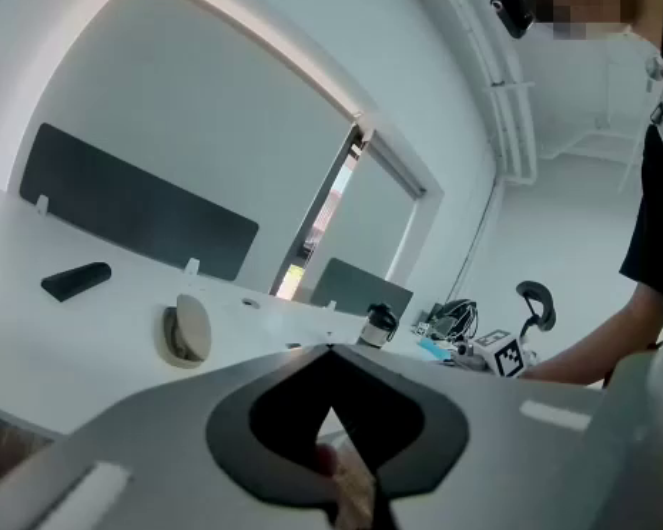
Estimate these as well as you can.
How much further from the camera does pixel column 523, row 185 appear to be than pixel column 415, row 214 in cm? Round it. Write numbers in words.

thirty-six centimetres

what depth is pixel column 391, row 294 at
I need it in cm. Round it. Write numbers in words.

one hundred twenty-eight centimetres

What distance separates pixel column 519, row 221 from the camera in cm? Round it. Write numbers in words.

one hundred ninety-five centimetres

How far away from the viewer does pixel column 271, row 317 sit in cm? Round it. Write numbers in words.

sixty-nine centimetres

